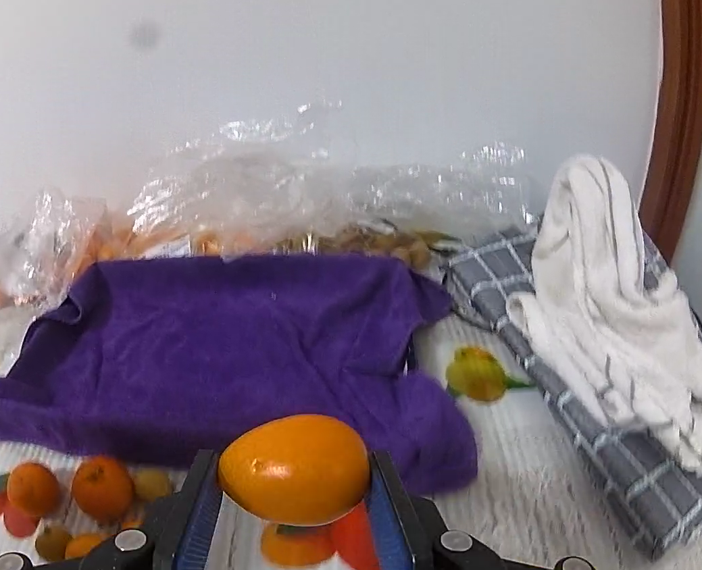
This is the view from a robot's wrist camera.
Looking through the camera, the oval orange-yellow fruit at column 293, row 468 is about 9.5 cm away.
A straight line from the oval orange-yellow fruit at column 293, row 468 to the purple towel at column 217, row 350 would be 25.7 cm long.
Between the white striped towel at column 616, row 296 and the tabletop at column 605, row 541, the one that comes first in depth is the tabletop.
